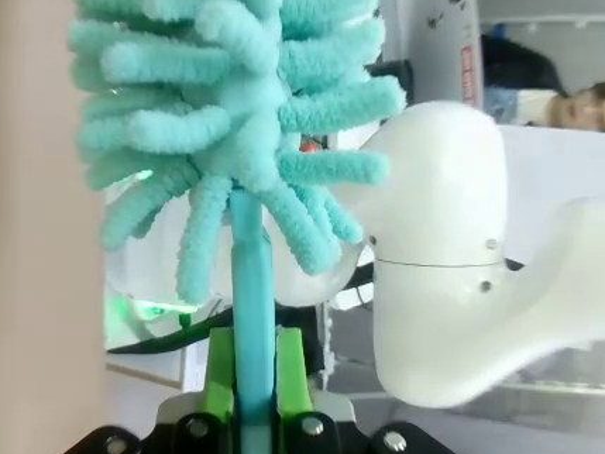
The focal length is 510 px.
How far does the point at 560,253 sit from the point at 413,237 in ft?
0.405

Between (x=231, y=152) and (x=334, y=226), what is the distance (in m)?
0.040

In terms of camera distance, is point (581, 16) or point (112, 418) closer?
point (112, 418)

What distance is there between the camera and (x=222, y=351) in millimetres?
134

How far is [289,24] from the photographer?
11.0 cm

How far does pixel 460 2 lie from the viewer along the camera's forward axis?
39.96 inches

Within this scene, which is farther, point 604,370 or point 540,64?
point 604,370

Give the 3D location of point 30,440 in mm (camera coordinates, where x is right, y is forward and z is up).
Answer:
(-184, 295, -148)

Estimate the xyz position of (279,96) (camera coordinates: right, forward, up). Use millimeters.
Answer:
(-5, 109, 28)

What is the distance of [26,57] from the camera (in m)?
0.286

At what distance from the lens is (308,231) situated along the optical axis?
0.118m

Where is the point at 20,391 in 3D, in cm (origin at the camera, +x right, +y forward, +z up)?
(-18.4, 29.0, -11.0)

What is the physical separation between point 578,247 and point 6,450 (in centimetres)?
44.4

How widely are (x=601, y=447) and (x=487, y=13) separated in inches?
98.86

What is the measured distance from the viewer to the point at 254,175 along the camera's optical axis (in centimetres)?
10.8

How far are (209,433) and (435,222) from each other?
304 mm

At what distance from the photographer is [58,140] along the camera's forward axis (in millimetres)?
315

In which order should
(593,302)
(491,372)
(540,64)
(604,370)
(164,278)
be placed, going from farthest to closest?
(604,370)
(540,64)
(164,278)
(491,372)
(593,302)

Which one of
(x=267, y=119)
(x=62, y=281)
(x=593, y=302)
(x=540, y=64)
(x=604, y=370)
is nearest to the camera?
(x=267, y=119)

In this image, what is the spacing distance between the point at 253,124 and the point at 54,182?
0.260 meters

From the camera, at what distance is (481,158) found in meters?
0.373

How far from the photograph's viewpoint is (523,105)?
1.710 metres
